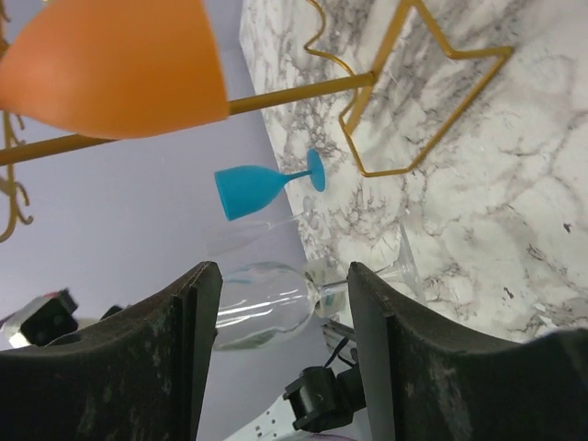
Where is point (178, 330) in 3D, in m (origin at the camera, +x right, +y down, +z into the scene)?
(-0.032, 0.029, 0.098)

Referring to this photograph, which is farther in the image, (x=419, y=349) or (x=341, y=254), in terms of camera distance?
(x=341, y=254)

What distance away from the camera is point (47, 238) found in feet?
2.560

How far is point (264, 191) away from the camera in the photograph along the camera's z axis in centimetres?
56.8

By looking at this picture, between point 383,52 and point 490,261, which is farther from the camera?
point 490,261

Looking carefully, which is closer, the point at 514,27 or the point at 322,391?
the point at 514,27

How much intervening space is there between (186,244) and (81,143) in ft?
2.021

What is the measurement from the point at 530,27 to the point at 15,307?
3.133 feet

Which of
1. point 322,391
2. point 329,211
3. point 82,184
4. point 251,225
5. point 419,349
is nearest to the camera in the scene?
point 419,349

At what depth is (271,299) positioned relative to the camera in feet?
0.934

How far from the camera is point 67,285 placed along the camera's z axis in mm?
775

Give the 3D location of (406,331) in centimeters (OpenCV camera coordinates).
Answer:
(2.3, 2.3, 7.6)

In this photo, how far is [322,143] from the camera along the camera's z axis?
0.558 metres

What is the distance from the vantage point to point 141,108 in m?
0.180

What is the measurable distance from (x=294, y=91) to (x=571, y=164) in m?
0.185

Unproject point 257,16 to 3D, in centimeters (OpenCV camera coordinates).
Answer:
(-7.5, -39.8, 68.6)

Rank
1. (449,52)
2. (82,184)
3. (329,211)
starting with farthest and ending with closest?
(82,184)
(329,211)
(449,52)

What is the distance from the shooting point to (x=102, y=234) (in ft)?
2.635

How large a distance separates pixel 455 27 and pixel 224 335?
11.31 inches

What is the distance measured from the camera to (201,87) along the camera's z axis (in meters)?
0.182

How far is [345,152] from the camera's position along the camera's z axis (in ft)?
1.596

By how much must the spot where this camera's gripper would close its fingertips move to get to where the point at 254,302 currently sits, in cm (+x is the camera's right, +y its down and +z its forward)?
(-2.8, 4.3, 13.5)

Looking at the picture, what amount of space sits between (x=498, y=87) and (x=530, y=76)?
24mm

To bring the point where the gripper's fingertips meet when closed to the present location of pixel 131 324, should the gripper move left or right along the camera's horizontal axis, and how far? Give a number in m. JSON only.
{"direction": "left", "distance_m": 0.032}

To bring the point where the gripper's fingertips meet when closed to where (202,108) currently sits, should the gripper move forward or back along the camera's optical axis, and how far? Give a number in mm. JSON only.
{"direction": "forward", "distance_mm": 44}

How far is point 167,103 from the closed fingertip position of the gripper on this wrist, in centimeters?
10.6

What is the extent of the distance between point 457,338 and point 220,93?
0.544 feet
